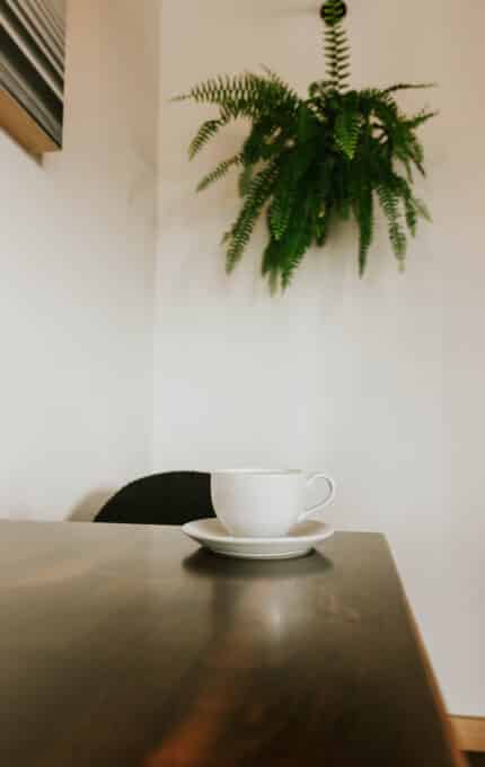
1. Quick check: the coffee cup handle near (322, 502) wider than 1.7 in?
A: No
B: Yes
A
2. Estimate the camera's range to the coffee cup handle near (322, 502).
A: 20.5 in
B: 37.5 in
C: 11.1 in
B
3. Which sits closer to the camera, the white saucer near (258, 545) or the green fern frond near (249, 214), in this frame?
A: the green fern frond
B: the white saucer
B
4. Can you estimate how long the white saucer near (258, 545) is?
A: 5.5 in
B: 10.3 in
A
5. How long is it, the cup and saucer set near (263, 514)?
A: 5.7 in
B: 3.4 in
A
